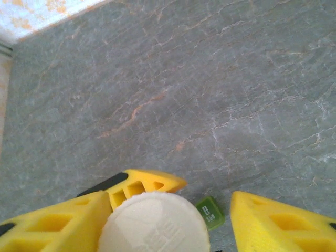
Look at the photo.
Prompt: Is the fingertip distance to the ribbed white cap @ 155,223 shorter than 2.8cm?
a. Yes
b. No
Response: a.

